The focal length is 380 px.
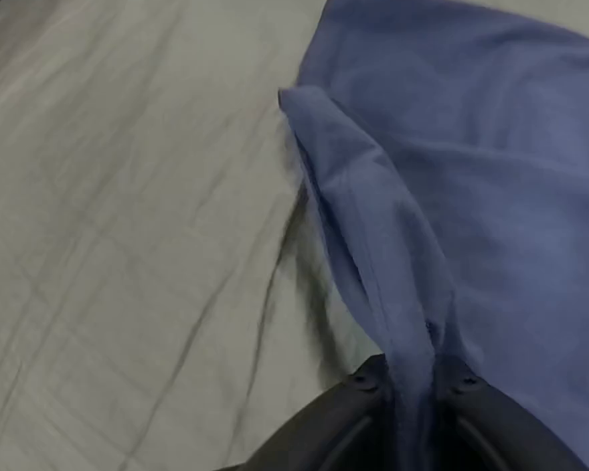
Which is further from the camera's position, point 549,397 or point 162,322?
point 162,322

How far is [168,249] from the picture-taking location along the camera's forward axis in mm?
180

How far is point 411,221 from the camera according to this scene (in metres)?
0.144

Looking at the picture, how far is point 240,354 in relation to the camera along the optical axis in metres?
0.155

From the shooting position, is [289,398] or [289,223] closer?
[289,398]

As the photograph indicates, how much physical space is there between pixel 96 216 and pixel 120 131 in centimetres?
5.7

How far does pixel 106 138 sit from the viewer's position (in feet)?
0.716

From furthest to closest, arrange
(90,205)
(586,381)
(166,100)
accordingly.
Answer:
1. (166,100)
2. (90,205)
3. (586,381)

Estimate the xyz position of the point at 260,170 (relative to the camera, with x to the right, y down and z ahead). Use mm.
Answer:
(-18, -33, 195)

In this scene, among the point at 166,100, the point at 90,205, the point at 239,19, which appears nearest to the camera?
the point at 90,205

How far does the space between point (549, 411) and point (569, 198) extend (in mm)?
109

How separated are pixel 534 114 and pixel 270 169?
0.158m

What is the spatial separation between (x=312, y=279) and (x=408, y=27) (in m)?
0.186

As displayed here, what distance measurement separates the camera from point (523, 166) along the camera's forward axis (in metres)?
0.167

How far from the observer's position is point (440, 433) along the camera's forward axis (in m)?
0.080

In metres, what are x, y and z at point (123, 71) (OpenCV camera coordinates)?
(-0.130, -0.109, 0.247)

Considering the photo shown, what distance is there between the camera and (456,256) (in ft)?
0.509

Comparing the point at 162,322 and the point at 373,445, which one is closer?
the point at 373,445

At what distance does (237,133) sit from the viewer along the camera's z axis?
0.681 ft

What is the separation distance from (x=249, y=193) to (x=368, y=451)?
137mm

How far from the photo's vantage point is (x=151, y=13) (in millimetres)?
282

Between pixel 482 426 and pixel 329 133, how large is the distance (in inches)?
5.54

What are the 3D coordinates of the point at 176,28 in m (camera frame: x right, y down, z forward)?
(-0.102, -0.153, 0.265)
